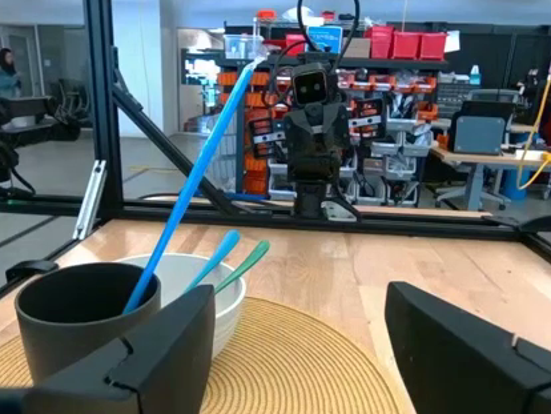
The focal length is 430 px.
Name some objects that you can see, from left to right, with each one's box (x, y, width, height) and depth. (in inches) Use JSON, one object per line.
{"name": "dark gray cup", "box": [16, 262, 145, 120], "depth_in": 10.3}
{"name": "white bowl", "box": [116, 253, 130, 105], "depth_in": 17.2}
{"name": "blue plastic spoon", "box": [185, 230, 56, 63], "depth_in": 16.7}
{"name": "green plastic spoon", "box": [216, 240, 54, 54], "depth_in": 15.8}
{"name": "metal shelving rack", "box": [217, 56, 232, 137], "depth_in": 83.6}
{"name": "red storage bin", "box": [365, 25, 29, 34], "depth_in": 81.6}
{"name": "red storage bin", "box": [391, 31, 31, 29], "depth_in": 81.3}
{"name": "red storage bin", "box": [419, 33, 28, 28], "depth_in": 80.8}

